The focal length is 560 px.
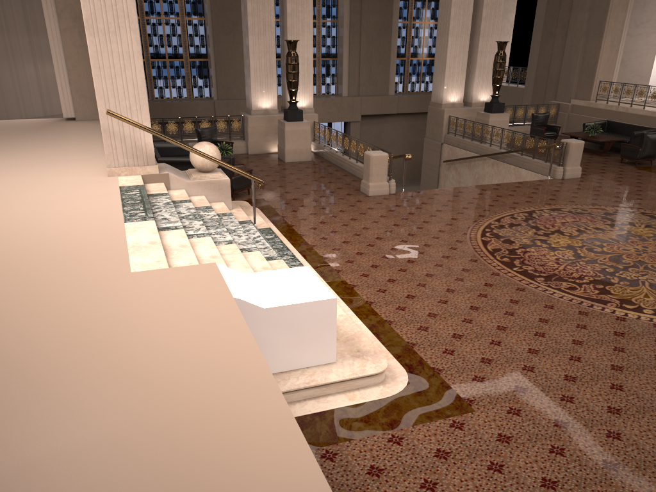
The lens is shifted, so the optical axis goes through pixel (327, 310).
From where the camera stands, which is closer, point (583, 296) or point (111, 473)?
point (111, 473)

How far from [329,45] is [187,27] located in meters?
5.45

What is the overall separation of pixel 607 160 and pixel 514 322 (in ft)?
35.2

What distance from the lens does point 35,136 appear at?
11.7 meters

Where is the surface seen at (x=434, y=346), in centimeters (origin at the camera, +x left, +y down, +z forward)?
(-110, 38, 588)

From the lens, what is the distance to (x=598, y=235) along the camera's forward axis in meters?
9.25

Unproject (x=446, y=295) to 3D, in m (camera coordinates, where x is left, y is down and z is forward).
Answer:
(-1.47, -0.19, 7.04)

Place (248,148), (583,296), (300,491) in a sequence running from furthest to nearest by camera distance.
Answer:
(248,148)
(583,296)
(300,491)

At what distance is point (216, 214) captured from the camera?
810 cm

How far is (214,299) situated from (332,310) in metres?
1.07

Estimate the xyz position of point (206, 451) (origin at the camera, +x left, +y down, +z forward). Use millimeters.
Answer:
(629, 728, 2924)

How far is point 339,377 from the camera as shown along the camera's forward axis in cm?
506

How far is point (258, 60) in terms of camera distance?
1455cm

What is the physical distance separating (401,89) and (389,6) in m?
3.29

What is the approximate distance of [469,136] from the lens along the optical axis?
17247 millimetres

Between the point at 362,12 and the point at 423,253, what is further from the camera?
the point at 362,12

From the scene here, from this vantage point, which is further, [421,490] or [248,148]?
[248,148]

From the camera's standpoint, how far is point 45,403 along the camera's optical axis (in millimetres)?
3291

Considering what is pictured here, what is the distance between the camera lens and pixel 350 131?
75.2ft

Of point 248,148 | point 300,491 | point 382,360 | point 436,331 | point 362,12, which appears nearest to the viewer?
point 300,491

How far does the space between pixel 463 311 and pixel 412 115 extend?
19.5m

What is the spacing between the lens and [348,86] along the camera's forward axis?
2244 cm

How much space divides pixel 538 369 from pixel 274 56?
39.8ft
